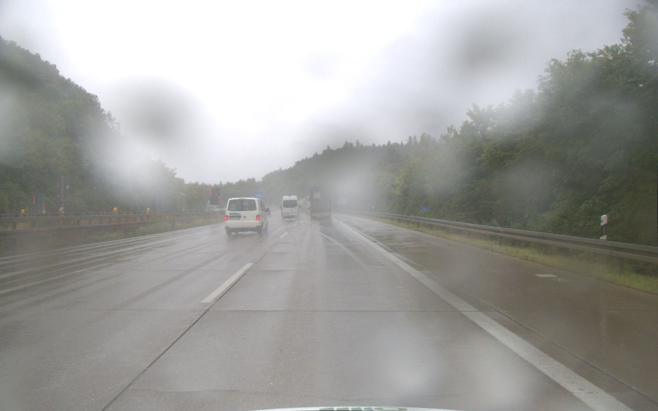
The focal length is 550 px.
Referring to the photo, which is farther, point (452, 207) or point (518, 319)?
point (452, 207)

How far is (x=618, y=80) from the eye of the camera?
70.5ft

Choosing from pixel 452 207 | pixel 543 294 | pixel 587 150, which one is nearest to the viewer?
pixel 543 294

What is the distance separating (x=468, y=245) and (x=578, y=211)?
16.0 ft

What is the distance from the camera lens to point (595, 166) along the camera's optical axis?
72.8 ft

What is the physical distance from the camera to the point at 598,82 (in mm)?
22790

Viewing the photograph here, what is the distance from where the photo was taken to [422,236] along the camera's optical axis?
36029 millimetres

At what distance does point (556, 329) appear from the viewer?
278 inches

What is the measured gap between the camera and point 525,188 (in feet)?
100

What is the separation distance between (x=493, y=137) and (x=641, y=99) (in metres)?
15.8

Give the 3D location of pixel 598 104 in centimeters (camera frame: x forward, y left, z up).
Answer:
(2268, -1084, 380)

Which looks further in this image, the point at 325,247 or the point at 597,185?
the point at 325,247

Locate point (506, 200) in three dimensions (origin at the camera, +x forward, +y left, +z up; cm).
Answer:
(3068, -952, 7)

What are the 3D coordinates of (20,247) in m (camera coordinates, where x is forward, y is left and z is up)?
(20.90, 11.87, -1.62)

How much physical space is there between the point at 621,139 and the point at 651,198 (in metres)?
2.51

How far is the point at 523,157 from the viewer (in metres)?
28.2

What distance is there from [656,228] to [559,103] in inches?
339

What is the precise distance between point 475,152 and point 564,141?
14791 millimetres

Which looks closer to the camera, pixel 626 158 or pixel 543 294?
pixel 543 294

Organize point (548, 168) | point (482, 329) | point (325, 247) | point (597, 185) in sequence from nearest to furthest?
1. point (482, 329)
2. point (597, 185)
3. point (548, 168)
4. point (325, 247)

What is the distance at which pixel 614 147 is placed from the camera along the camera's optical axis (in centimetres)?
2126

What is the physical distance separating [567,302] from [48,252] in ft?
61.0

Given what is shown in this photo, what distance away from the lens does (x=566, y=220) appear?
72.7 feet
